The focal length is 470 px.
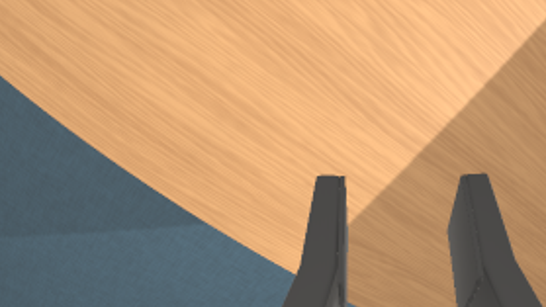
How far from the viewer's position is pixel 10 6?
31.4 centimetres

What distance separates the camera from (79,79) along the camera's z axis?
33.8 centimetres

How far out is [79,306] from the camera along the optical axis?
1374 millimetres

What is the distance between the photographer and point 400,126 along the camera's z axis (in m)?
0.336

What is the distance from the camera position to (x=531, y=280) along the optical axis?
407mm

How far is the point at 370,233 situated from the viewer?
385 millimetres

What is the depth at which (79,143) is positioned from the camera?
3.569 feet

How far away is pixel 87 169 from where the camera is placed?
112.0 cm

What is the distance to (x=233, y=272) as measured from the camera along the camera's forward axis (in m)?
1.242
